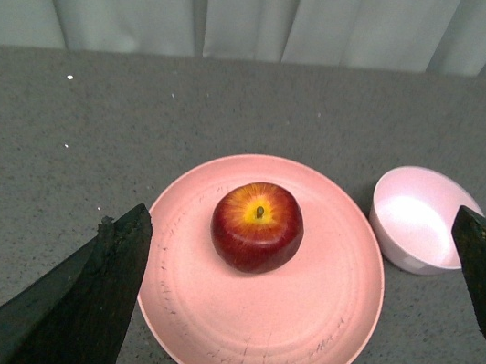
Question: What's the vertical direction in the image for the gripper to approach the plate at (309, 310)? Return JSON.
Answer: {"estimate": "down"}

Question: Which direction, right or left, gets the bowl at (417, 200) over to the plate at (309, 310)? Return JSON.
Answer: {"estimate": "left"}

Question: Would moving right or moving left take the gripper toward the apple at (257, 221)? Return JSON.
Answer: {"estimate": "left"}

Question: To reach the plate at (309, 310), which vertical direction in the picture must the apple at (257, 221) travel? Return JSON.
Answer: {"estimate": "down"}

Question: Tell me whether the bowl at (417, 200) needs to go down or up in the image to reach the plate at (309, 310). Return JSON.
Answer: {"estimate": "down"}

